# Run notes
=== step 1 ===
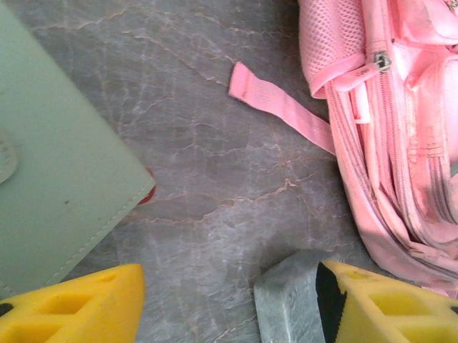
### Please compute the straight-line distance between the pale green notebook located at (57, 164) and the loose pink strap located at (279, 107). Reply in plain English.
The distance separating the pale green notebook located at (57, 164) and the loose pink strap located at (279, 107) is roughly 6.2 inches.

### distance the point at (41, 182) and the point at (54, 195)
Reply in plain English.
The Euclidean distance from the point at (41, 182) to the point at (54, 195) measures 0.3 inches.

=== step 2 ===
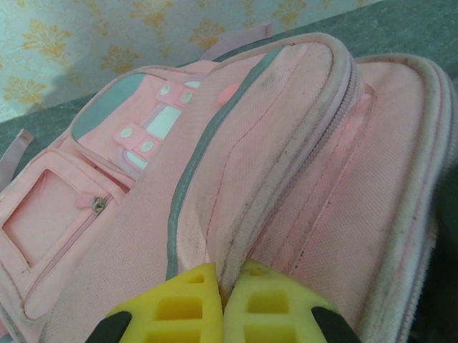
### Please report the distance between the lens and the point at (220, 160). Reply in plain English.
The image puts the point at (220, 160) at a depth of 4.7 inches.

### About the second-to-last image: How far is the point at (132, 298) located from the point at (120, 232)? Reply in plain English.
The direct distance between the point at (132, 298) and the point at (120, 232) works out to 2.6 inches.

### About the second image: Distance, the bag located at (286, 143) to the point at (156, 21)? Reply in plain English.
distance from the bag located at (286, 143) to the point at (156, 21) is roughly 15.2 inches

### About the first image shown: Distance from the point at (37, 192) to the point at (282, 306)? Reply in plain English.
Measured point to point, the point at (282, 306) and the point at (37, 192) are 5.5 inches apart.

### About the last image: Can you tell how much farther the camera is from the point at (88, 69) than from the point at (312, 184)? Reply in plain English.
The point at (88, 69) is more remote from the camera than the point at (312, 184) by 12.3 inches.

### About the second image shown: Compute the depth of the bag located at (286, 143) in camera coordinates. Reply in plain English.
Relative to the camera, the bag located at (286, 143) sits at a depth of 3.6 inches.

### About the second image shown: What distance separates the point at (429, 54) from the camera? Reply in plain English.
The range from the camera to the point at (429, 54) is 17.4 inches.

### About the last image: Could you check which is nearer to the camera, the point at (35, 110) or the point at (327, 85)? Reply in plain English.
Of the two, the point at (35, 110) and the point at (327, 85), the one nearest the camera is the point at (327, 85).

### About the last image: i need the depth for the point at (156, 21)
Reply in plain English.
Measured from the camera, the point at (156, 21) is 15.6 inches away.

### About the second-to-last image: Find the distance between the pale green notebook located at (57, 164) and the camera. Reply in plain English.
The pale green notebook located at (57, 164) lies at roughly 4.3 inches from the camera.

